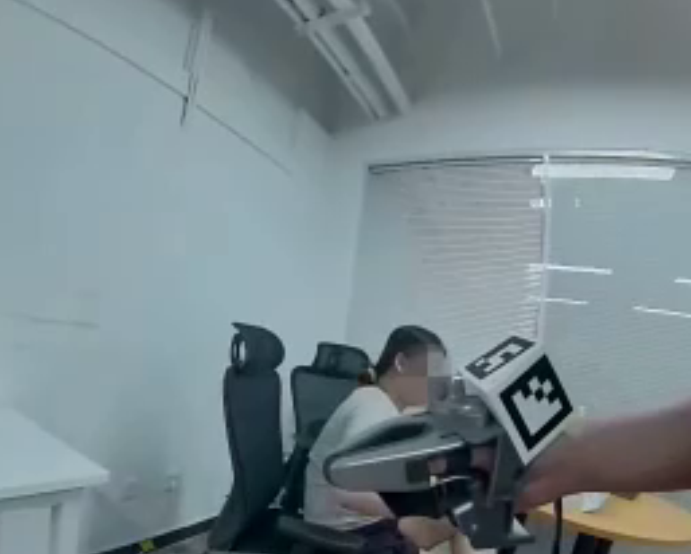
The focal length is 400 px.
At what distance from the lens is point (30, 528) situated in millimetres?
949

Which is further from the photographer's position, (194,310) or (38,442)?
(194,310)

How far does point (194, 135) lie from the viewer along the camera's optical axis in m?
1.76

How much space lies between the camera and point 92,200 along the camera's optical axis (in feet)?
4.15

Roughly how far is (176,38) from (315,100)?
51.18 inches

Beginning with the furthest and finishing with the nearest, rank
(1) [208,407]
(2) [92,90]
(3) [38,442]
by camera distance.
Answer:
(1) [208,407] → (2) [92,90] → (3) [38,442]

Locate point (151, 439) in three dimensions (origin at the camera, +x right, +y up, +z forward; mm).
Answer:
(-802, -705, 1512)

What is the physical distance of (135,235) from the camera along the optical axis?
1448 mm

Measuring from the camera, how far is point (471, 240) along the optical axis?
8.393 ft

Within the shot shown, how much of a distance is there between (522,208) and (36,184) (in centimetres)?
246.0

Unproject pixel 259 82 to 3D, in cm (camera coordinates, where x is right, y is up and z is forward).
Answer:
(-42.5, 111.9, 223.4)

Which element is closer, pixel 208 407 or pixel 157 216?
pixel 157 216

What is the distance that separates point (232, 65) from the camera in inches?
79.46

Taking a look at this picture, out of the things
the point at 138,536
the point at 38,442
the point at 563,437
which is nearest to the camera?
the point at 563,437

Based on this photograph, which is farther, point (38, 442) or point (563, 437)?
point (38, 442)

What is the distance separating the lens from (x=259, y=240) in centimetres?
221.1

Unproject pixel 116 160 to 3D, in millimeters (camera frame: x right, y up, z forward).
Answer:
(-826, 479, 1364)

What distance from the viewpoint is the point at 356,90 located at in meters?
2.57

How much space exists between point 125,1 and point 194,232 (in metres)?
1.05

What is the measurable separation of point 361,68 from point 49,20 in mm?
1775

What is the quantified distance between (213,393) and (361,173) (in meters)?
1.78

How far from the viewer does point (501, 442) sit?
0.980 feet
